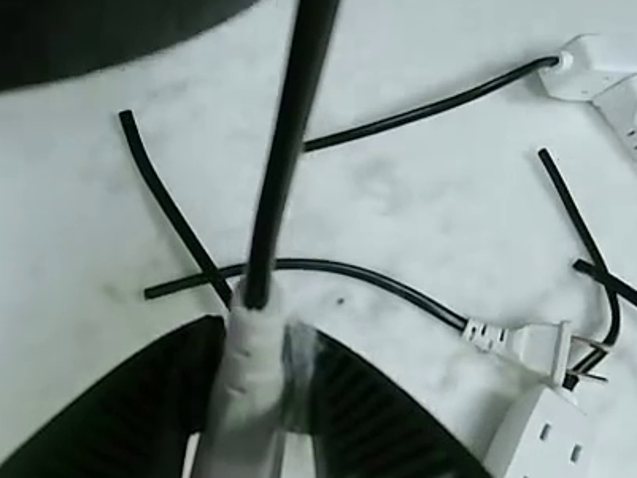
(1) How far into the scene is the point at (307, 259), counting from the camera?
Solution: The point at (307, 259) sits about 279 millimetres away.
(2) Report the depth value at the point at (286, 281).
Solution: About 274 millimetres from the camera.
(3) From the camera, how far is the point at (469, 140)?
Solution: 341 millimetres.
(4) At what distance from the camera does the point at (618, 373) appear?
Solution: 294 millimetres.
